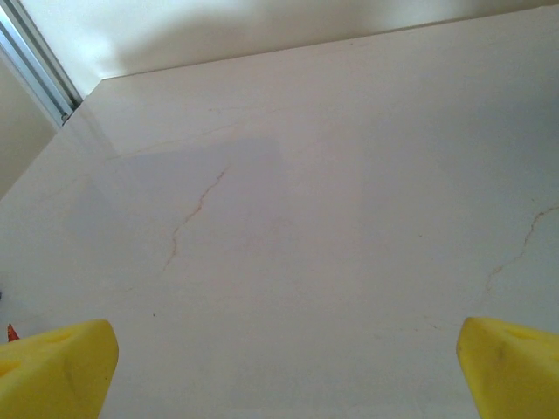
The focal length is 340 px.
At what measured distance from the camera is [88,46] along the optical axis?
0.430m

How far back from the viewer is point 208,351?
172mm

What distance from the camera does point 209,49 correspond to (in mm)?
430

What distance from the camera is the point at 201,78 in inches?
15.94

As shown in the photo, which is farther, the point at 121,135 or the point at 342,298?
the point at 121,135

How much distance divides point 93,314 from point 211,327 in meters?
0.076

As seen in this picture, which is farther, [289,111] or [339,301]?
[289,111]

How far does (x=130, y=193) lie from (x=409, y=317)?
0.729 feet

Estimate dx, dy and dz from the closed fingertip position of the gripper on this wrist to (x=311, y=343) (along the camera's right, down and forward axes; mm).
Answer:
(14, 30, 72)

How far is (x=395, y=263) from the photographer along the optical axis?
18.8 cm

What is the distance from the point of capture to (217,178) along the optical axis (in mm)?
268

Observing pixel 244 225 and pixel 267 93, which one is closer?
pixel 244 225

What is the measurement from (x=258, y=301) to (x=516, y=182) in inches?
6.81

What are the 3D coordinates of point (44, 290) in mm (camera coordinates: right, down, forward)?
(-153, 53, 220)

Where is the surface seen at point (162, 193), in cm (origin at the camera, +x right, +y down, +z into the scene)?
(-9.1, -1.2, 26.7)

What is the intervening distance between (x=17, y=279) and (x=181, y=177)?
0.432ft

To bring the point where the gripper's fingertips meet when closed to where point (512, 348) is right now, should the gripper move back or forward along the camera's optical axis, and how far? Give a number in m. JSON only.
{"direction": "back", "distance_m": 0.021}

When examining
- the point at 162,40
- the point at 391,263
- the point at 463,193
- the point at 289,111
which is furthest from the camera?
the point at 162,40

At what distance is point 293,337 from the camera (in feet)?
0.554

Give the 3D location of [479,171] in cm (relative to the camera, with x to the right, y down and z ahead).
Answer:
(13.0, -2.4, 22.2)

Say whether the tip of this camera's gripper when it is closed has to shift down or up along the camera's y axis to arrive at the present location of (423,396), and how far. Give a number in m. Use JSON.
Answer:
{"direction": "down", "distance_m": 0.043}

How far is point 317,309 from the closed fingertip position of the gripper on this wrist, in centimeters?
8.7

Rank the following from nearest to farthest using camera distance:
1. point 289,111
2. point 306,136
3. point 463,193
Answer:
1. point 463,193
2. point 306,136
3. point 289,111

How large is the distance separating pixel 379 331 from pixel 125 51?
1.464 feet

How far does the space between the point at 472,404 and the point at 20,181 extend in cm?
38.3

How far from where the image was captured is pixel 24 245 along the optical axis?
254 millimetres

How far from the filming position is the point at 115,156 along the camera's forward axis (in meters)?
0.318
